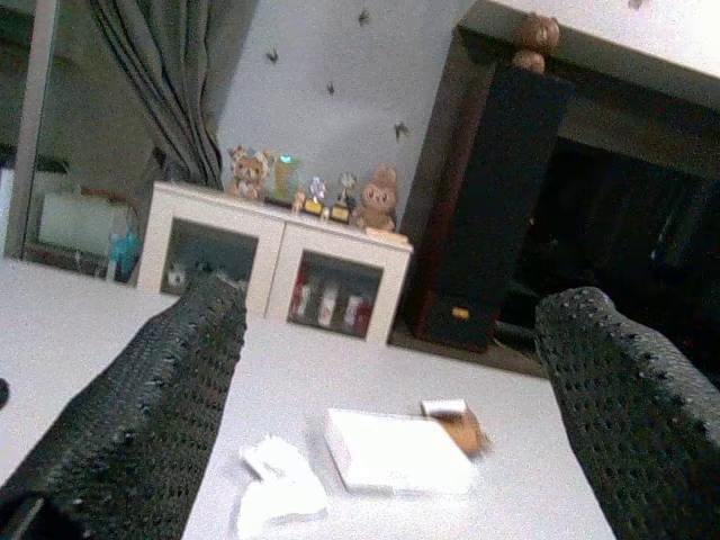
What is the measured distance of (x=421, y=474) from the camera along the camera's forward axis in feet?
1.508

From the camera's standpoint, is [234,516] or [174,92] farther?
[174,92]

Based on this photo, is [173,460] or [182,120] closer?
[173,460]

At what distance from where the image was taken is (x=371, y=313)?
50.53 inches

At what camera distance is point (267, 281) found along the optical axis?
48.49 inches

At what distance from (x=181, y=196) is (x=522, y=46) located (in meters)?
1.055

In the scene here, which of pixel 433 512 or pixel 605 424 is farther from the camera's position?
pixel 433 512

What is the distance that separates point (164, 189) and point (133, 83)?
455 mm

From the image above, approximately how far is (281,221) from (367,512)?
2.902ft

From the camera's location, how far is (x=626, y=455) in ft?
0.233

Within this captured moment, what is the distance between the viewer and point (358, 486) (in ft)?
1.452

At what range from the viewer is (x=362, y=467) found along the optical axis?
1.441ft

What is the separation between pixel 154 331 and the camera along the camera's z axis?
0.243ft

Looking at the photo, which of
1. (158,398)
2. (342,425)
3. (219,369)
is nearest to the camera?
(158,398)

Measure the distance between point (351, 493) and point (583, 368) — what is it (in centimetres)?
41.4

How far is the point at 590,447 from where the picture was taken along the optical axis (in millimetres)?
81

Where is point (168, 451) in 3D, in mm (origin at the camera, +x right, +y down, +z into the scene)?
(-27, 27, 65)

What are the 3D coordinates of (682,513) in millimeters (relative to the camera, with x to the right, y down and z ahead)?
(44, 33, 61)

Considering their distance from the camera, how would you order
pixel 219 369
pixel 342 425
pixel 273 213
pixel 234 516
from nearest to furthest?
pixel 219 369 → pixel 234 516 → pixel 342 425 → pixel 273 213

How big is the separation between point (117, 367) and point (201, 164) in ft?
4.903

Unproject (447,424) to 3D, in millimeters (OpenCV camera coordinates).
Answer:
(116, 209, 595)

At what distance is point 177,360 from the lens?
0.068 meters
